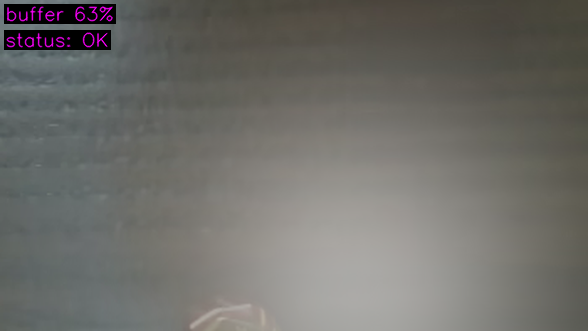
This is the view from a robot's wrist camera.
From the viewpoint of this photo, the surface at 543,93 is 7.6 cm away.
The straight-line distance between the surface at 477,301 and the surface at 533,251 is 1.2 cm.
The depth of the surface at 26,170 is 7.6 cm.
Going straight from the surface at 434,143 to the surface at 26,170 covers 5.7 cm.
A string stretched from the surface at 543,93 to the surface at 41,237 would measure 7.4 cm.
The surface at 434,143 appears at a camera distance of 7.8 cm.
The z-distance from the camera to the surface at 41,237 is 8.0 cm.
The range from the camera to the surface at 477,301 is 8.7 cm.
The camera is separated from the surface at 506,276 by 8.6 cm.
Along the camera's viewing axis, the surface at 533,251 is 8.4 cm out.
